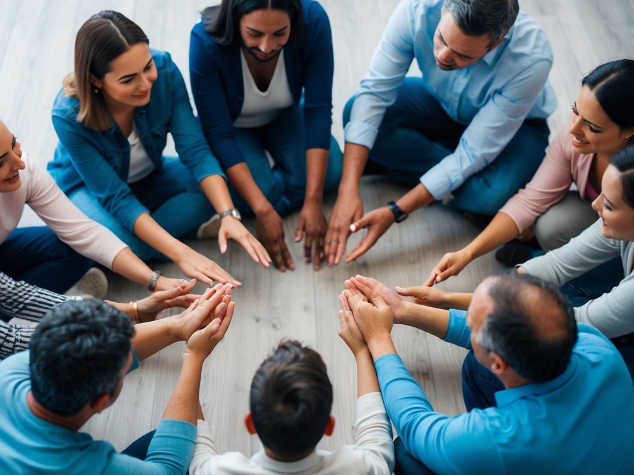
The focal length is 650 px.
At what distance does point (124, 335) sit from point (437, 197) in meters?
1.36

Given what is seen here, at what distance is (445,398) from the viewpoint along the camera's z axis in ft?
6.67

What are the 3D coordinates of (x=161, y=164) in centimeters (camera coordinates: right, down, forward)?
(-58, -27, 242)

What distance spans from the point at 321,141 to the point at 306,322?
2.15ft

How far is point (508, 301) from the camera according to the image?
4.31ft

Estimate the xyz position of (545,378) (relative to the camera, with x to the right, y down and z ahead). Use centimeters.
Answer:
(45, 28, 130)

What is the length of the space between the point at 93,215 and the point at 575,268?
1567 millimetres

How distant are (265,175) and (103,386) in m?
1.29

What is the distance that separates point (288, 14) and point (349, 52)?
113cm

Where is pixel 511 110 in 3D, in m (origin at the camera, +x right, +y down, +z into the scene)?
(0.64, -0.42, 2.20)

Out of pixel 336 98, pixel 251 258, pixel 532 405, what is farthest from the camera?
pixel 336 98

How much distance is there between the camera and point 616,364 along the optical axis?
1349 mm

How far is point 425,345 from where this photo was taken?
215 centimetres

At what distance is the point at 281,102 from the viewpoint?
2390mm

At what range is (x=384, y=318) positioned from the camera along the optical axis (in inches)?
68.1

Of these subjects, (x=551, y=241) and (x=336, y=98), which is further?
(x=336, y=98)

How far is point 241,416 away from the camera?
1968mm

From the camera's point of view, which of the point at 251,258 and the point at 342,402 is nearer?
the point at 342,402

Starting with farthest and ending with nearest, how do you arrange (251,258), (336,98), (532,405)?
(336,98) > (251,258) > (532,405)

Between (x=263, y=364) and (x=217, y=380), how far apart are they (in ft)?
2.63

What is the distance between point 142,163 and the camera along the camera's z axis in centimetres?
228

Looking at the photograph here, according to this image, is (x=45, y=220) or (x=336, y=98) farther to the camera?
(x=336, y=98)

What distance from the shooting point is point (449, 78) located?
2.29 m
